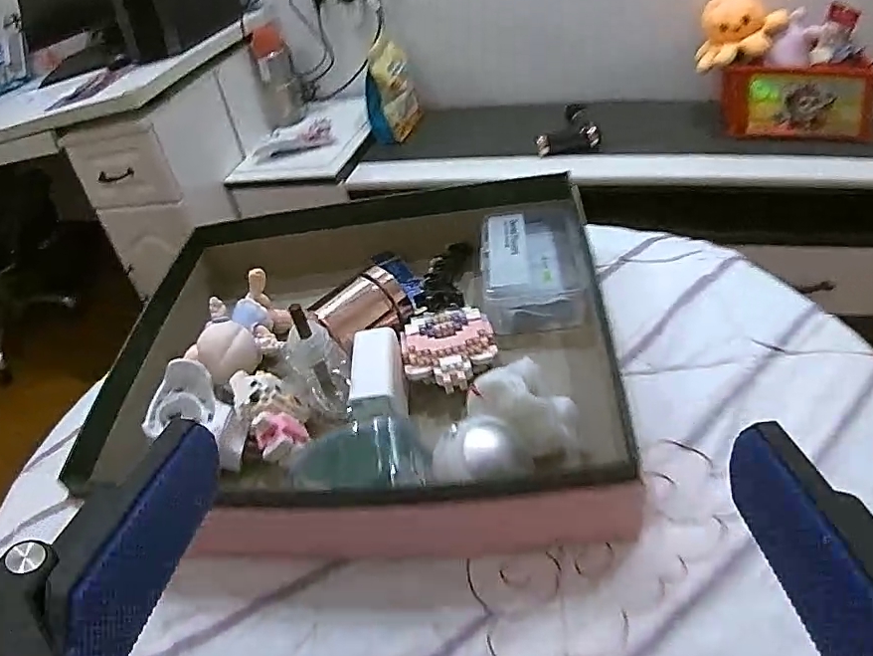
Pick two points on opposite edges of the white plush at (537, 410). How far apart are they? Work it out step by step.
Physical span: about 5.2 cm
Endpoints: (480, 374), (575, 435)
Span in pixels = sqrt((575 - 480)^2 + (435 - 374)^2) = 113 px
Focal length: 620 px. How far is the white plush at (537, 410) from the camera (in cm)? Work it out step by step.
Distance = focal length * physical span / span in pixels = 620 * 5.2 / 113 = 28.5 cm
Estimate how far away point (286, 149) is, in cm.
134.1
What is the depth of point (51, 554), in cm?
6.2
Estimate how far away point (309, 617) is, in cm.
23.6
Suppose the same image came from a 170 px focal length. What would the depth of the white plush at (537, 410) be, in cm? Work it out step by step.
Distance = focal length * physical span / span in pixels = 170 * 5.2 / 113 = 7.8 cm
